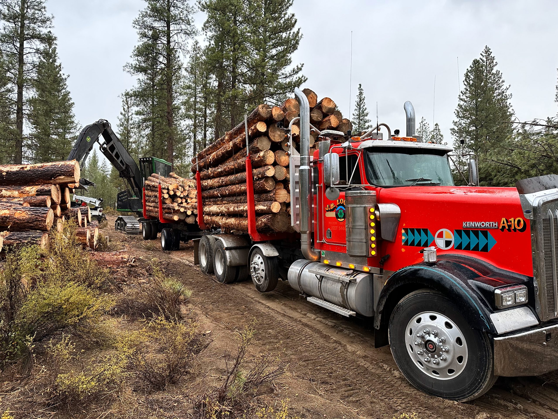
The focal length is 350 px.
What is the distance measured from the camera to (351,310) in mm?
4742

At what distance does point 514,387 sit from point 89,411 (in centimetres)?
401

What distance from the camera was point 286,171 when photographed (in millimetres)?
7082

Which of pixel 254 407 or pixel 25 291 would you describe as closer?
pixel 254 407

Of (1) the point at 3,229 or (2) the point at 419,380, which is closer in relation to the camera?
(2) the point at 419,380

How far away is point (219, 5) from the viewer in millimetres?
18109

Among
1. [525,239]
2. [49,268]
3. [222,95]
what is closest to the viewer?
[525,239]

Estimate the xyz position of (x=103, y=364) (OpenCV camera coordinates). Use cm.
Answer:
(-178, 157, 354)

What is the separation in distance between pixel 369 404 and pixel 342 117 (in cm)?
568

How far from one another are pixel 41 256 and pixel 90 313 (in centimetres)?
327

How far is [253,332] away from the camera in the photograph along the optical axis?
16.8 ft

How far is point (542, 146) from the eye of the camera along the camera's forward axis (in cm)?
747

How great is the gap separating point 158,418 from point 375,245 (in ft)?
9.73

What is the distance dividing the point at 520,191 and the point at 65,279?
18.6 feet

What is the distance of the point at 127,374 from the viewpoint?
3.32 m

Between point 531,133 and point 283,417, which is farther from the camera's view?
point 531,133

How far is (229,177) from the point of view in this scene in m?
8.63

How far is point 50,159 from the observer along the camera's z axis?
2739 cm

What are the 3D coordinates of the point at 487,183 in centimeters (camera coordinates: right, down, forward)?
(535, -66, 894)

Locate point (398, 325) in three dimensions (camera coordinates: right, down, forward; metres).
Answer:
(1.25, 1.21, 3.65)

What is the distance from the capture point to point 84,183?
18.2 meters

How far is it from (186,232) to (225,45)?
11008 mm

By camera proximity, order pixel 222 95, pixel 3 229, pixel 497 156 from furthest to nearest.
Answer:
pixel 222 95 > pixel 497 156 > pixel 3 229
